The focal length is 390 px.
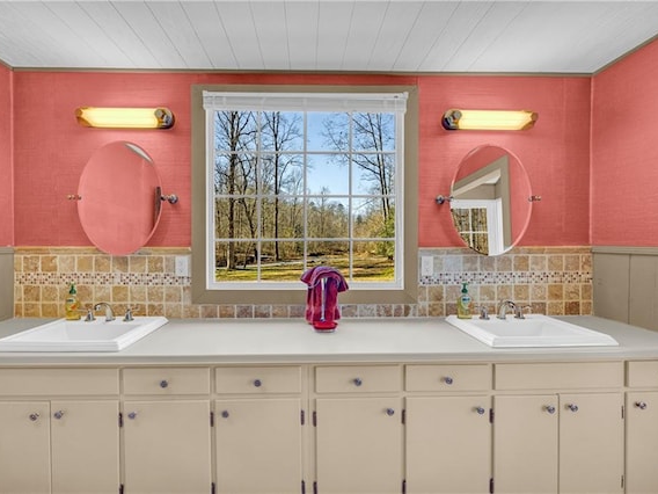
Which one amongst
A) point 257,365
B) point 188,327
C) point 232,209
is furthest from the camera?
point 232,209

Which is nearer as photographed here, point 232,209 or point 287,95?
point 287,95

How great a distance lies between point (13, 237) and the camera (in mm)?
2359

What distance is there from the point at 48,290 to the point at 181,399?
1.31 meters

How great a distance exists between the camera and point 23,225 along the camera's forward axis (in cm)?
236

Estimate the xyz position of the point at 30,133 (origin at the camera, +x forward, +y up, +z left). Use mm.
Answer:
(2341, 693, 1832)

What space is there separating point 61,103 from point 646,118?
3.37m

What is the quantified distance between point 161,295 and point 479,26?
229 centimetres

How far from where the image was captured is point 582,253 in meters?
2.52

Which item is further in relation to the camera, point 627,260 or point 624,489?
point 627,260

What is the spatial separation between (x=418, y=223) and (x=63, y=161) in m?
2.24

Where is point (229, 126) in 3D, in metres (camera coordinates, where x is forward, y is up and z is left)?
(2.80, 0.87, 0.72)

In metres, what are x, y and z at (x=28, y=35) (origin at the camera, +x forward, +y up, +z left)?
(1.97, 1.09, 1.55)

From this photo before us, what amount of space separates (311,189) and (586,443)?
77.1 inches

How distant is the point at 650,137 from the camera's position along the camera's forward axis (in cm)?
213

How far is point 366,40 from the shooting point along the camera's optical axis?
2031mm

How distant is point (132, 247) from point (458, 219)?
6.60 feet

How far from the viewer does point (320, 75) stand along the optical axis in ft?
7.85

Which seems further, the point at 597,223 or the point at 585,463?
the point at 597,223

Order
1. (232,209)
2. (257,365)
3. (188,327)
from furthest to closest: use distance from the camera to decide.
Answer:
1. (232,209)
2. (188,327)
3. (257,365)

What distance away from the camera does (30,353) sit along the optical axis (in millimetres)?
1708

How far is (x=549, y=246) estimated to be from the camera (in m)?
2.52

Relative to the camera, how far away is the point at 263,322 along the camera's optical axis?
2.32 meters
